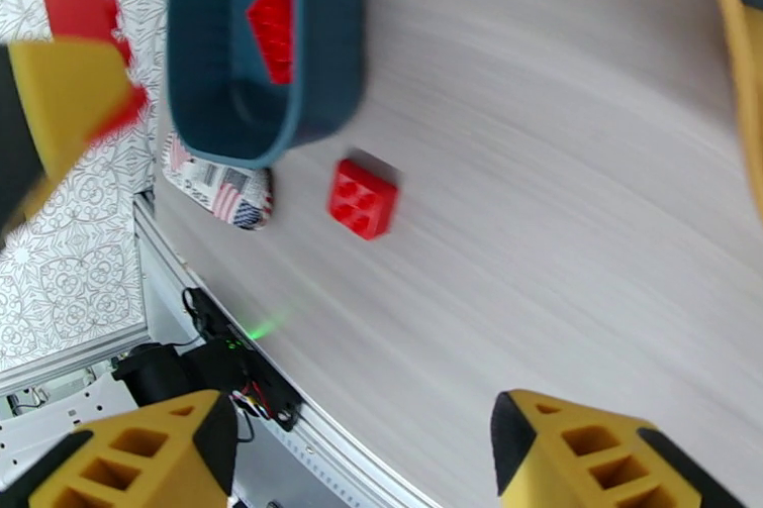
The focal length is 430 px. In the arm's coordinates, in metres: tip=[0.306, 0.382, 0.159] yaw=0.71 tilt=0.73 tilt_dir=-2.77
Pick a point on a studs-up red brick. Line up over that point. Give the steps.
Studs-up red brick: pixel (361, 199)
Going straight down, the gripper lands at: (561, 247)
Offset right in the image ≈ -0.115 m
Offset up in the image ≈ 0.012 m
Image right, in the arm's axes = (cos(yaw), sin(yaw)) = (cos(0.71), sin(0.71)) = (0.758, 0.652)
Image up, in the arm's axes = (-sin(yaw), cos(yaw)) = (-0.652, 0.758)
Move = offset right * image right + offset up * image up = -0.115 * (0.758, 0.652) + 0.012 * (-0.652, 0.758) = (-0.095, -0.066) m
Goal = tip + move = (0.306, 0.382) + (-0.095, -0.066) = (0.211, 0.316) m
Distance to move = sqrt((-0.095)^2 + (-0.066)^2) = 0.116 m
Lined up to begin with (within 0.02 m)? 0.116 >= 0.02, so no
